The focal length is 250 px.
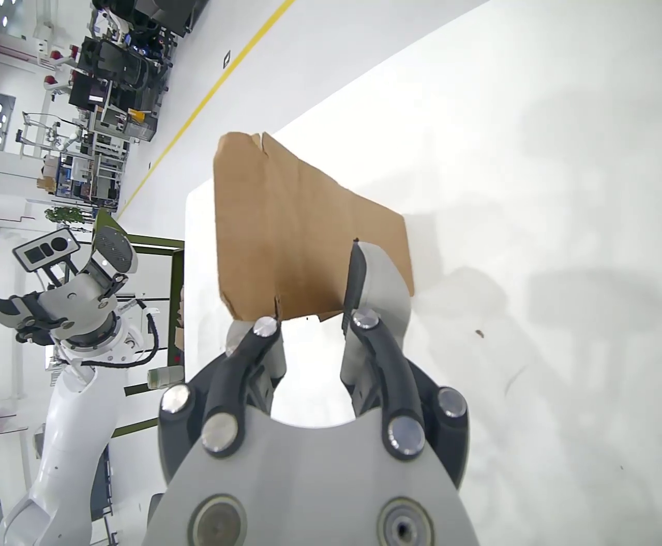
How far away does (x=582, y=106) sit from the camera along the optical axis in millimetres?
140

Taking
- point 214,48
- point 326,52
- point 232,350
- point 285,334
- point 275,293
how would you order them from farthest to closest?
point 214,48 > point 326,52 > point 285,334 > point 275,293 > point 232,350

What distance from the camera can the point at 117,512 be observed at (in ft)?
9.128

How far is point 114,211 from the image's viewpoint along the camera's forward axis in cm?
383.4

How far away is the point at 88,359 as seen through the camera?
0.963 ft

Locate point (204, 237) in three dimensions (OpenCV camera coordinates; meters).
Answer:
(-0.259, -0.053, 0.524)

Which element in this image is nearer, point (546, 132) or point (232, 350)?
point (232, 350)

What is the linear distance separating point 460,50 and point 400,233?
0.530 feet

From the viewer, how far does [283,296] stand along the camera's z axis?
0.105m

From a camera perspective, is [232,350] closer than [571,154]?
Yes

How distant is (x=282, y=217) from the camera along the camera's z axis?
10.7 cm

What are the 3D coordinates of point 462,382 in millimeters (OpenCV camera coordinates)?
(106, 94, 186)

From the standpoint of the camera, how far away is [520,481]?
15.4cm

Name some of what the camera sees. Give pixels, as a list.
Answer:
- carton (289, 222)

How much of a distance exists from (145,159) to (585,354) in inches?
164.63

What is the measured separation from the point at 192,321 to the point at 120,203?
15.061 ft

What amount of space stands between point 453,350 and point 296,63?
1.666m

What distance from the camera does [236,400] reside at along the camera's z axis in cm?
6.4
